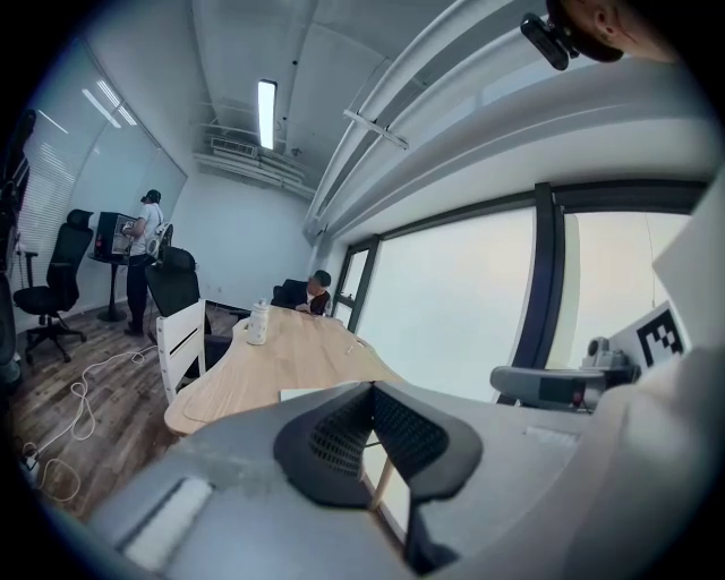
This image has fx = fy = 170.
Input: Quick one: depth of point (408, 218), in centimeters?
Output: 134.0 cm
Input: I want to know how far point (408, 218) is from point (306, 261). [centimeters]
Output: 267.0 cm
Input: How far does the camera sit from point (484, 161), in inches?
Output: 21.9 in
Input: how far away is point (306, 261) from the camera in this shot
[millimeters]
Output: 3463 mm
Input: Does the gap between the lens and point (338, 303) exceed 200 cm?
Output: yes
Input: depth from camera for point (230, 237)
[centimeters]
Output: 271.7 cm
